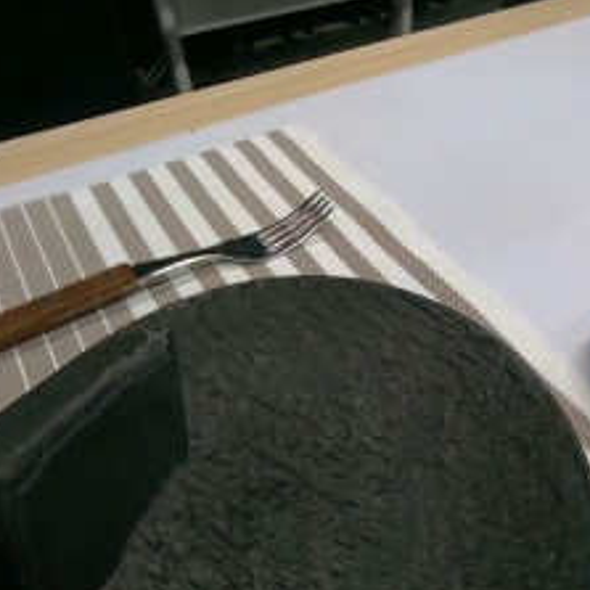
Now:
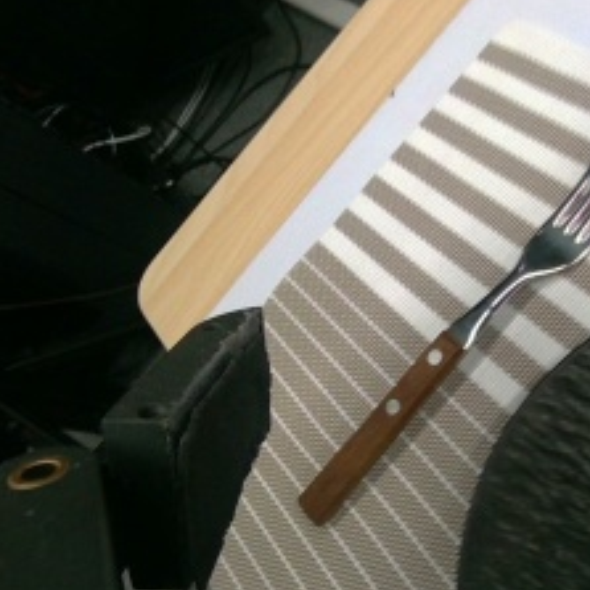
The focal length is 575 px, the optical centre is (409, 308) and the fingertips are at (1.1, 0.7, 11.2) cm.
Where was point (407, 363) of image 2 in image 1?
[80, 278]
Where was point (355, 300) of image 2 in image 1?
[70, 236]
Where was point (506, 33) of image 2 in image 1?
[291, 129]
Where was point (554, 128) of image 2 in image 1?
[289, 187]
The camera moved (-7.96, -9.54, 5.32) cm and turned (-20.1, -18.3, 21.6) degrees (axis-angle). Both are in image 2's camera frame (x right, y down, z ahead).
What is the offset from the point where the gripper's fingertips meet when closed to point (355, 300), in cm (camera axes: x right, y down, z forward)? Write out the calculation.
Match in image 1: (70, 236)
Lens distortion: small
Corrected for the turn = (70, 236) rotated by (20.1, 18.3, -21.6) degrees = (229, 136)
Shift in y = 136 - 300 = -164 px
Pixels from centre = 136 - 308 = -172 px
Depth = (focal length * move down - pixels from centre * move ahead) / shift = (575 * (-9.54) - (-172) * 5.32) / (-164) = (-5485.5 - (-915.04)) / (-164) = -4570.46 / (-164) = 27.9 cm
Right of the camera = (x - centre x) * depth / focal length = (355 - 409) * 27.9 / 575 = -2.6 cm
Down from the camera = (y - centre y) * depth / focal length = (300 - 308) * 27.9 / 575 = -0.4 cm
From the fingertips = (right, down, depth) - fingertips = (-2.6, -0.4, 27.9) - (1.1, 0.7, 11.2) = (-3.7, -1.1, 16.7) cm
Is that point where the fingertips would close? no
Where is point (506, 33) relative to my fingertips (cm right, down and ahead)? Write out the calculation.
Match in image 1: (291, 129)
Lens distortion: small
Corrected for the turn = (291, 129) rotated by (20.1, 18.3, -21.6) degrees = (362, -82)
Shift in x = 362 - 506 = -144 px
Pixels from centre = 362 - 409 = -47 px
Depth = (focal length * move right - pixels from centre * move ahead) / shift = (575 * (-7.96) - (-47) * 5.32) / (-144) = (-4577 - (-250.04)) / (-144) = -4326.96 / (-144) = 30.0 cm
Right of the camera = (x - centre x) * depth / focal length = (506 - 409) * 30.0 / 575 = 5.1 cm
Down from the camera = (y - centre y) * depth / focal length = (33 - 308) * 30.0 / 575 = -14.3 cm
From the fingertips = (right, down, depth) - fingertips = (5.1, -14.3, 30.0) - (1.1, 0.7, 11.2) = (4.0, -15.0, 18.8) cm
Is that point where the fingertips would close? no
